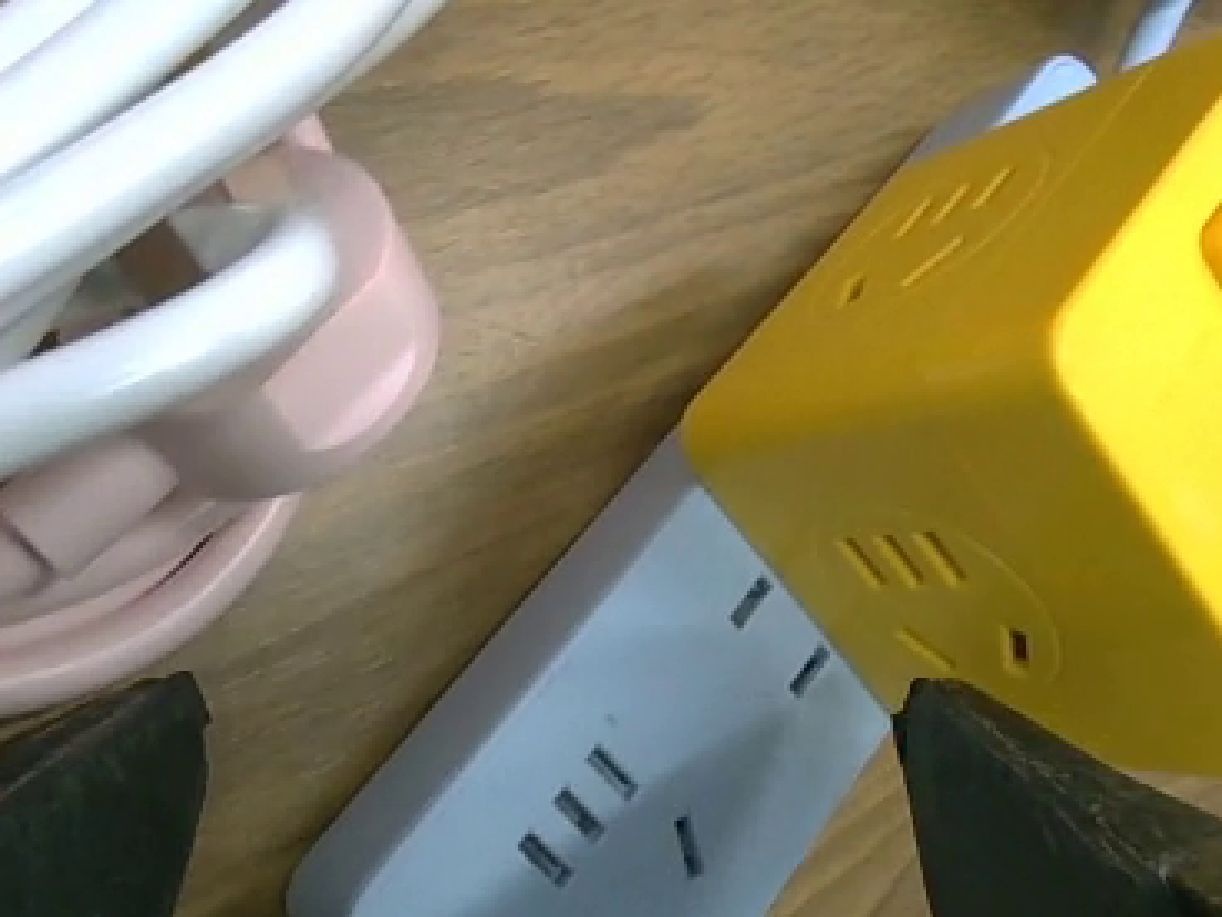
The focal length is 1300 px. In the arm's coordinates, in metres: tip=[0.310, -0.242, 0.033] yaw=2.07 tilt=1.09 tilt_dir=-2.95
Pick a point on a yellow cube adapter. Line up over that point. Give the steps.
Yellow cube adapter: pixel (1134, 426)
Spot straight below the gripper: (549, 705)
Error right in the picture ~ 0.025 m
Error up in the picture ~ 0.023 m
Picture right, in the arm's axes = (cos(yaw), sin(yaw)) = (cos(2.07), sin(2.07)) = (-0.479, 0.878)
Picture up, in the arm's axes = (-sin(yaw), cos(yaw)) = (-0.878, -0.479)
Move = error right * picture right + error up * picture up = 0.025 * (-0.479, 0.878) + 0.023 * (-0.878, -0.479) = (-0.032, 0.011) m
Target = tip + move = (0.310, -0.242) + (-0.032, 0.011) = (0.278, -0.231) m
Distance to move = sqrt((-0.032)**2 + 0.011**2) = 0.034 m
Already lined up (within 0.02 m)? 0.034 >= 0.02, so no
